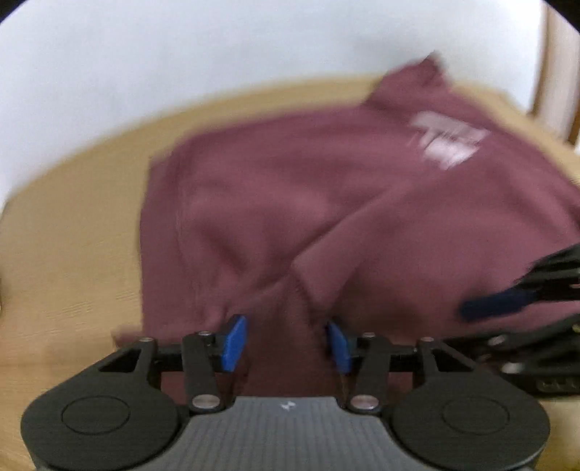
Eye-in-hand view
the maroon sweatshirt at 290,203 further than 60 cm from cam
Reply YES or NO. NO
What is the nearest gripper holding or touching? Maroon fabric
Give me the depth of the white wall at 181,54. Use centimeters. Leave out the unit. 45.5
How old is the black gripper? I can't tell the gripper's age from the photo.
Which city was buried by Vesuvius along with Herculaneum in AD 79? Pompeii was buried by the eruption of Vesuvius in AD 79.
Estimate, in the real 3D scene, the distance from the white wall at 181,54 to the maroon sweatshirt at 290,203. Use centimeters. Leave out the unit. 50.7
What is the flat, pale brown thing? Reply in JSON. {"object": "table"}
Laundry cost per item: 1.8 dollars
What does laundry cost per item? 1.8 dollars
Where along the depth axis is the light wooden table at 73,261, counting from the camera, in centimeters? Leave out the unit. 27.4
